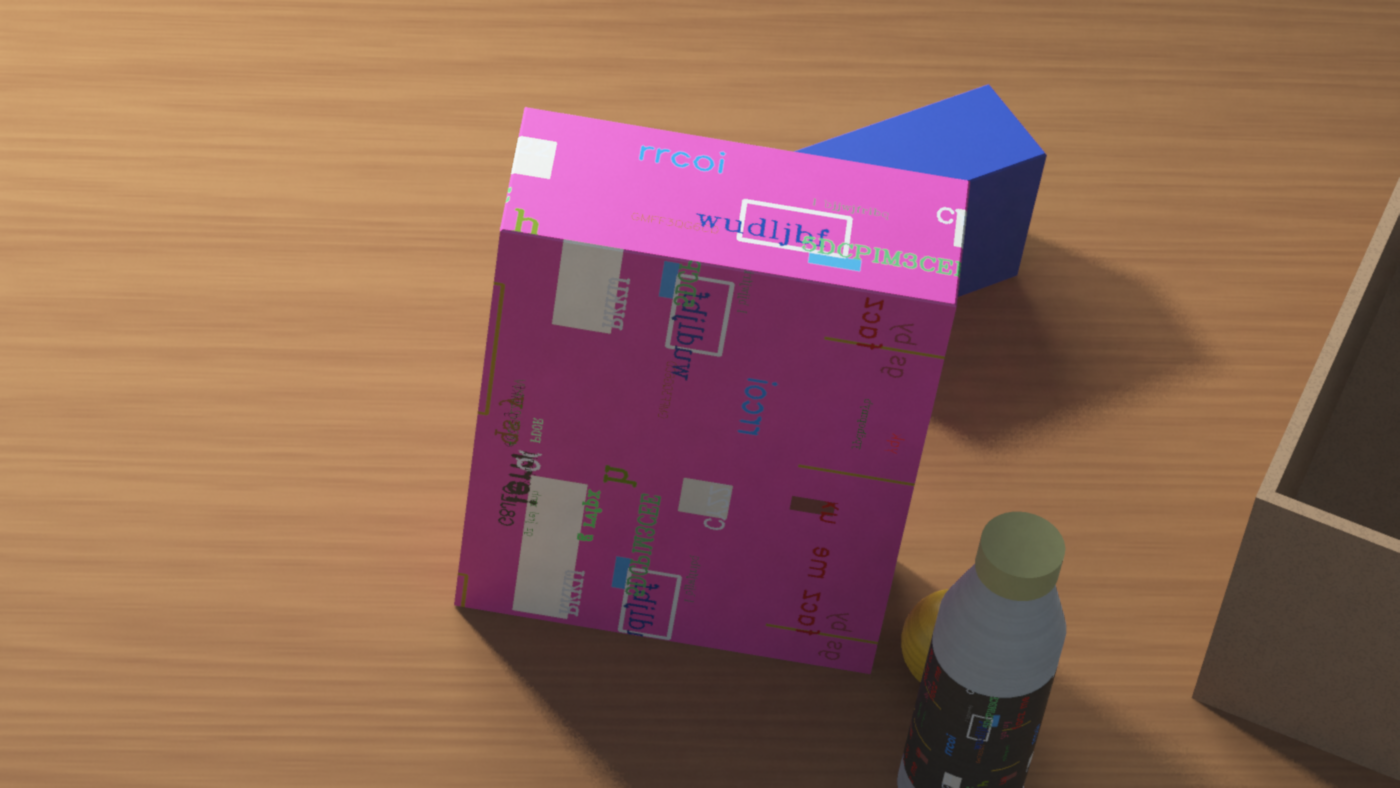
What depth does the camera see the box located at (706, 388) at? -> 1.67 m
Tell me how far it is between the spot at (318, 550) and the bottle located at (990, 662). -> 0.28 m
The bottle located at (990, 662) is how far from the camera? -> 1.65 m
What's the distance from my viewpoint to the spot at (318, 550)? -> 1.78 m
